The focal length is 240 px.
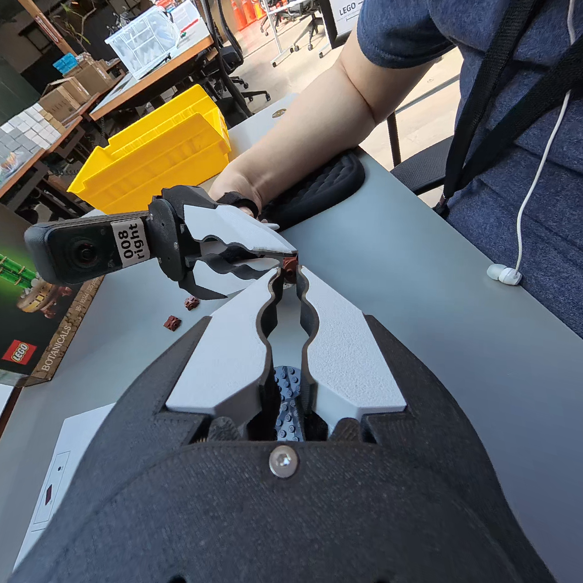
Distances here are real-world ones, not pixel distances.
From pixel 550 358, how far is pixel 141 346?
1.242ft

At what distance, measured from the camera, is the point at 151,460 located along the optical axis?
0.054 m

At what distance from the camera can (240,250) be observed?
220 mm

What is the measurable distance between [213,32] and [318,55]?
2482 mm

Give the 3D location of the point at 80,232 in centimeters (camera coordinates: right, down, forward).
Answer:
(-15.3, -4.3, 17.7)

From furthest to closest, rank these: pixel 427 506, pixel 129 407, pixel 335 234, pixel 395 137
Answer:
pixel 395 137
pixel 335 234
pixel 129 407
pixel 427 506

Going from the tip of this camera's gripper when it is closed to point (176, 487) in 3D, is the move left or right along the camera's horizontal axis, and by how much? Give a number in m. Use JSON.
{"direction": "left", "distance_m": 0.021}

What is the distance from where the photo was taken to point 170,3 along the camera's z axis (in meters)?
4.579

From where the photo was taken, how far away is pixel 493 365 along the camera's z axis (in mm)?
164

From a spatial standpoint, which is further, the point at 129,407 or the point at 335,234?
the point at 335,234

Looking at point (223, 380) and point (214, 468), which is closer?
point (214, 468)

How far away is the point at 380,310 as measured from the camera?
0.702 feet

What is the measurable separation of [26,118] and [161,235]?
11.530 feet

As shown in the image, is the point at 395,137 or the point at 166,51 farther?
the point at 166,51

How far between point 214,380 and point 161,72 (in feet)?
5.631

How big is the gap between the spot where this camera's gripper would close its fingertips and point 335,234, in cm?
15.0

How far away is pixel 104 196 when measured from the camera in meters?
0.463

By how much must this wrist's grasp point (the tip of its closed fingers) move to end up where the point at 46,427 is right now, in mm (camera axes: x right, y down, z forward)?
(-288, 174, 135)

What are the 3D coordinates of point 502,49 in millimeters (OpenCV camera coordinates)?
(129, -148, 149)

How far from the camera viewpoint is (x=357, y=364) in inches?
2.98

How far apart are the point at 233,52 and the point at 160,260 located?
123.71 inches

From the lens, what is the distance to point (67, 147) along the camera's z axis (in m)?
2.568

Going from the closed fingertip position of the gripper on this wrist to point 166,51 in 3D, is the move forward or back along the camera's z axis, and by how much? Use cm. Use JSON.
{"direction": "forward", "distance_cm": 129.7}

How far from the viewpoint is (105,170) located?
42.6cm

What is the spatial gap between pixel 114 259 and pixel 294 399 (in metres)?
0.188

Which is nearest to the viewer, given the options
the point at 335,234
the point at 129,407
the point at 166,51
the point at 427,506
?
the point at 427,506

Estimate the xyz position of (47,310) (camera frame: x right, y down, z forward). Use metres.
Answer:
(-0.342, 0.027, 0.343)
